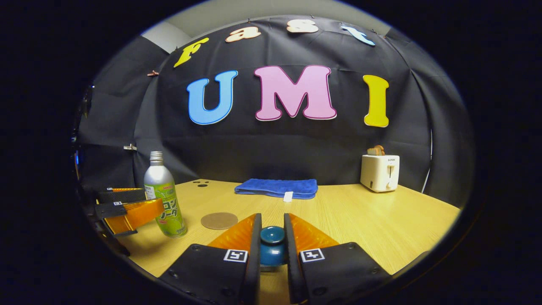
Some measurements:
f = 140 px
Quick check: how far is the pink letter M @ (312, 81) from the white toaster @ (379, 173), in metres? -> 0.532
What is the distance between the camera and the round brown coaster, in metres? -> 0.299
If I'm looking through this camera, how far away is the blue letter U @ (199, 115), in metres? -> 0.623
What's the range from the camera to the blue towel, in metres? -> 0.530
